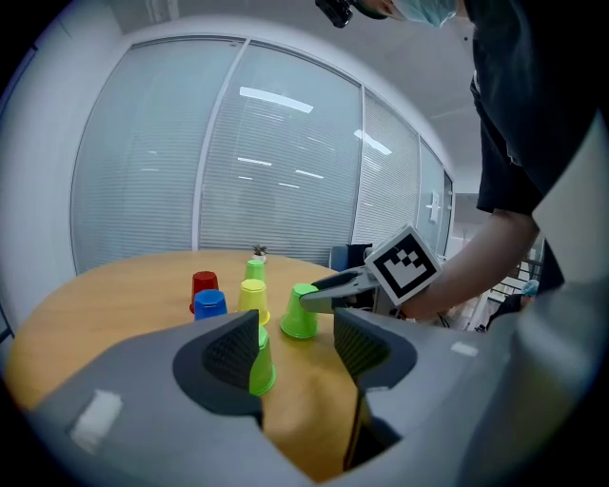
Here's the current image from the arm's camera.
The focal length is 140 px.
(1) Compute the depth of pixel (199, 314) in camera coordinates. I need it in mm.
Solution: Around 175mm.
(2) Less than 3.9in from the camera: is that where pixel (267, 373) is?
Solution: No.
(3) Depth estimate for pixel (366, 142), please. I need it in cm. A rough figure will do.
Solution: Around 103cm.
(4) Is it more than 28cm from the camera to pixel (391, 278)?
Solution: No.
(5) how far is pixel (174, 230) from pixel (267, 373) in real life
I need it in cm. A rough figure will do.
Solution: Around 85cm.
